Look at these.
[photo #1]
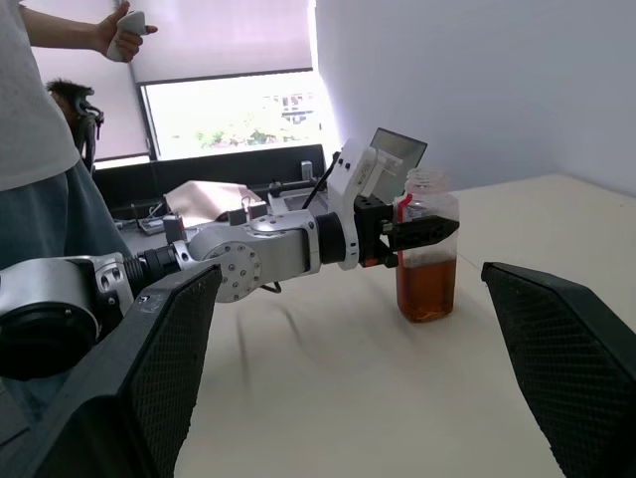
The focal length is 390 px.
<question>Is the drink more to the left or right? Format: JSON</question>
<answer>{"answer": "right"}</answer>
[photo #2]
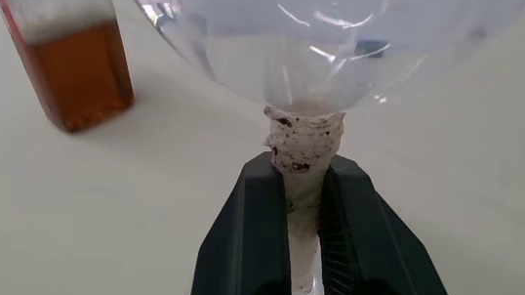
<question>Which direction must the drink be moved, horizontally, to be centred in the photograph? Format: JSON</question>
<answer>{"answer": "right"}</answer>
